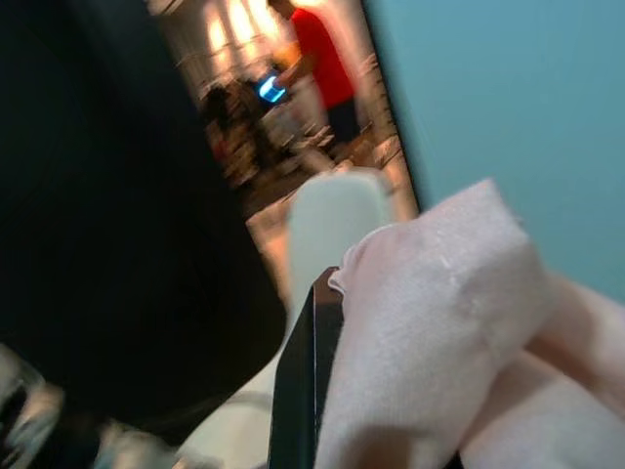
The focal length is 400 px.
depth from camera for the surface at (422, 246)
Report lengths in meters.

Roughly 0.061 meters.

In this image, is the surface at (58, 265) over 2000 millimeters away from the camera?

No.

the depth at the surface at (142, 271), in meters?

Roughly 0.868 meters.

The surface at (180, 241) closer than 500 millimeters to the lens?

No.

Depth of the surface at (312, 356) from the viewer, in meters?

Roughly 0.070 meters.

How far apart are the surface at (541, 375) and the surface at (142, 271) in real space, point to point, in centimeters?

Roughly 90.8 centimeters.

